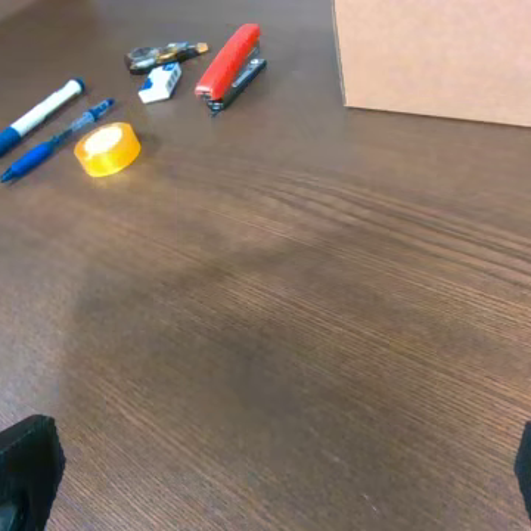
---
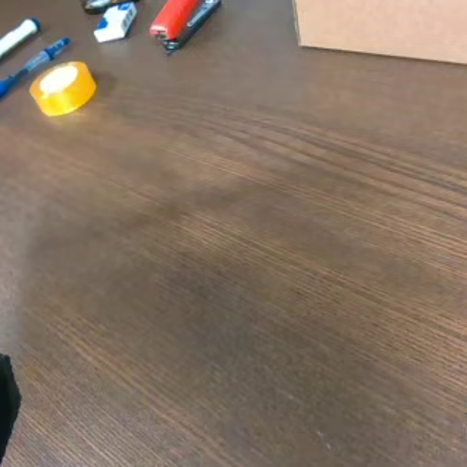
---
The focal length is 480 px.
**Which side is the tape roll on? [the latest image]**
left

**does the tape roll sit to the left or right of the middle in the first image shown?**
left

